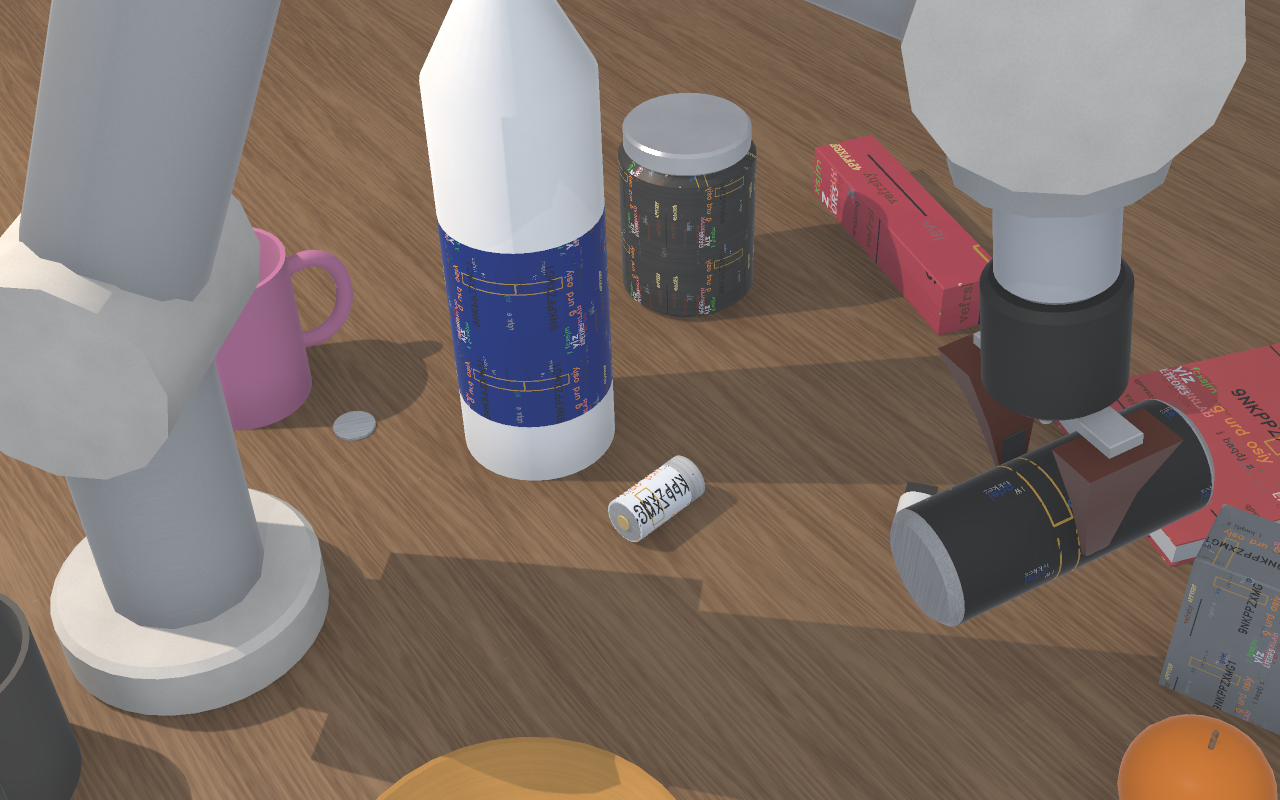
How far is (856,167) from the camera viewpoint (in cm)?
105.2

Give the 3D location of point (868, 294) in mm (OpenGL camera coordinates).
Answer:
(148, 69, -1000)

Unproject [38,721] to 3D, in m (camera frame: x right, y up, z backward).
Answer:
(-0.265, -0.142, -0.678)

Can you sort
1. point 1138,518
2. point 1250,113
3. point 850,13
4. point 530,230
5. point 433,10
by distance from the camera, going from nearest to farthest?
point 850,13
point 1138,518
point 530,230
point 1250,113
point 433,10

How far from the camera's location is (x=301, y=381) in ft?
3.025

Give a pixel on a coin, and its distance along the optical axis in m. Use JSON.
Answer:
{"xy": [354, 425], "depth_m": 0.909}

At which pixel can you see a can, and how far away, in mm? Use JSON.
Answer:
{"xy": [1031, 524], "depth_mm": 630}

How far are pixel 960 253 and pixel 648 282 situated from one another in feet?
0.647

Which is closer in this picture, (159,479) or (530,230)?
(159,479)

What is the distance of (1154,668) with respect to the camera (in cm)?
75.6

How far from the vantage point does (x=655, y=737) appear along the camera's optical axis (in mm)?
732

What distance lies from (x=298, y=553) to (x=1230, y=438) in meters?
0.512

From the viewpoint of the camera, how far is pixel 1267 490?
82.7 cm

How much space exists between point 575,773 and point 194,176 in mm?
310

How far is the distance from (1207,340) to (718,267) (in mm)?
306

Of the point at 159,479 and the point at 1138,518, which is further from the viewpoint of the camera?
the point at 159,479

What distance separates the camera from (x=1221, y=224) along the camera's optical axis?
1.052 meters

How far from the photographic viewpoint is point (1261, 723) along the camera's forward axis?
0.725m

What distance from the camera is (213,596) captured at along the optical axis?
29.24 inches
